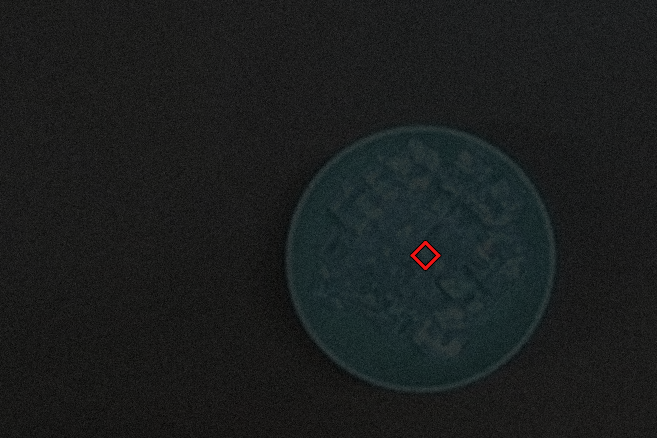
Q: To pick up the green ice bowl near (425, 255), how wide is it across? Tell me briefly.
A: 13.5 cm or so.
